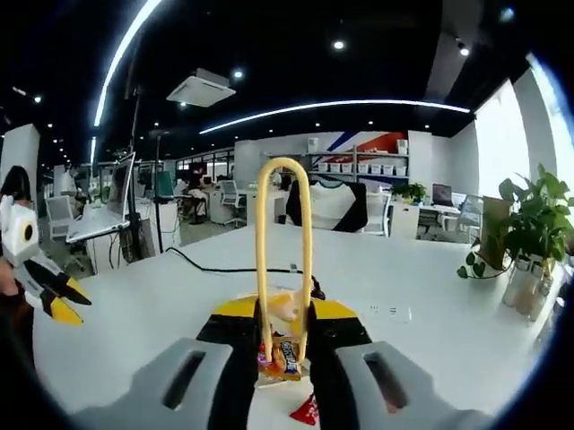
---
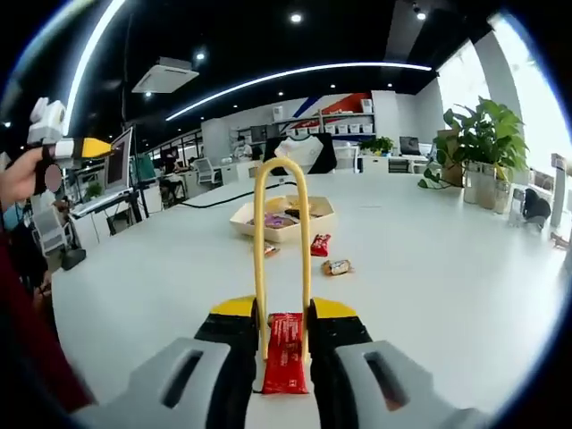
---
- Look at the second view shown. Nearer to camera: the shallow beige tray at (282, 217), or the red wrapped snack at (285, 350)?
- The red wrapped snack
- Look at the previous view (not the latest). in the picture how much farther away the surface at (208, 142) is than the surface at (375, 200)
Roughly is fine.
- Approx. 290 centimeters
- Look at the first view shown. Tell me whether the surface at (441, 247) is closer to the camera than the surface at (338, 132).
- Yep
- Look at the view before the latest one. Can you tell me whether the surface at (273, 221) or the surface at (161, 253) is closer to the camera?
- The surface at (161, 253)
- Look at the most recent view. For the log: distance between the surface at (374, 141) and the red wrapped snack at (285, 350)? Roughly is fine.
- Approx. 330 centimeters
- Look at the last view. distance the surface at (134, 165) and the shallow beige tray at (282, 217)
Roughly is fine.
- Approx. 184 centimeters
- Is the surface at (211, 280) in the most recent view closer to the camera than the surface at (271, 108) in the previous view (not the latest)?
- Yep
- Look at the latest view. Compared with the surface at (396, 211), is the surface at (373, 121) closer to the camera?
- Nope
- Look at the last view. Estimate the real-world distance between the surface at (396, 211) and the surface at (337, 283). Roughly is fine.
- Approx. 29 centimeters
